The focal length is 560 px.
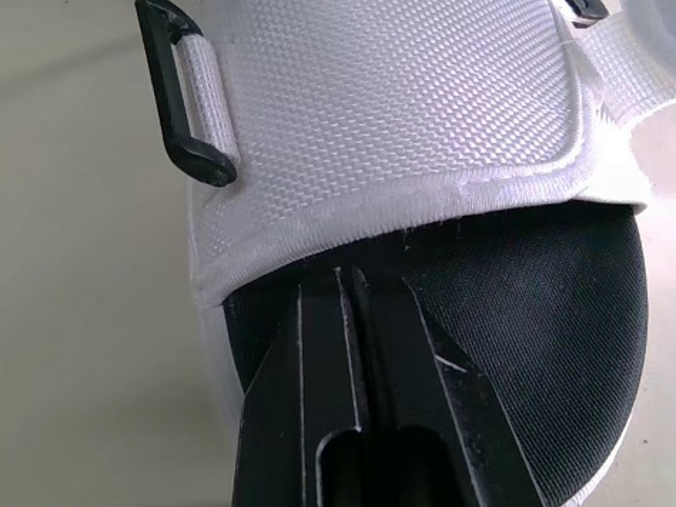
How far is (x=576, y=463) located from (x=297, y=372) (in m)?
0.060

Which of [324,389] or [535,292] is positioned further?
[535,292]

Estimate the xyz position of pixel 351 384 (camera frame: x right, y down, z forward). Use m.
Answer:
(0.002, 0.015, 0.064)

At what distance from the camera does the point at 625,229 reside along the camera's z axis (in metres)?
0.123

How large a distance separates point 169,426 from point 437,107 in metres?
0.079

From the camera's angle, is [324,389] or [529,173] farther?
[529,173]

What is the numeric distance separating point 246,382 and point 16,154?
9.9 cm

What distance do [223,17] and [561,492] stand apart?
105 mm

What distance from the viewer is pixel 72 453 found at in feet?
0.356

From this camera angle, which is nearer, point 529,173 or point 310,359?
point 310,359

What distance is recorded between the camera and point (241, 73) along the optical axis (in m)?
0.100

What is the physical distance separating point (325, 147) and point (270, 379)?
0.132ft

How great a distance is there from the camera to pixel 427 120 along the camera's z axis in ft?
0.300

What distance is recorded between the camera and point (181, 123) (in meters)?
0.089

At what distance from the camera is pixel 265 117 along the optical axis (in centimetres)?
9.5

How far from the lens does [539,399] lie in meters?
0.100

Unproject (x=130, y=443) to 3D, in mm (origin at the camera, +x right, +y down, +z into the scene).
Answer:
(-41, 38, 109)

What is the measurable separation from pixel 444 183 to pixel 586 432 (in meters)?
0.053

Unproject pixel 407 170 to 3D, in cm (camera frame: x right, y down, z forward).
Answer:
(1.1, -1.3, 8.7)

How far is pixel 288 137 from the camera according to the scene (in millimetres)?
93

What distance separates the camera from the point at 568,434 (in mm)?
99
